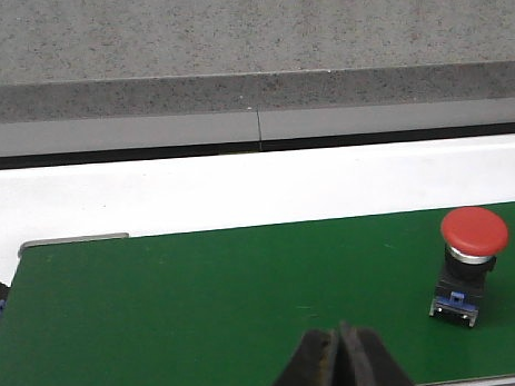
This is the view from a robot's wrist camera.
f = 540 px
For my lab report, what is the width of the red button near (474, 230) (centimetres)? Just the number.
4
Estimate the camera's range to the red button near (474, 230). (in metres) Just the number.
0.32
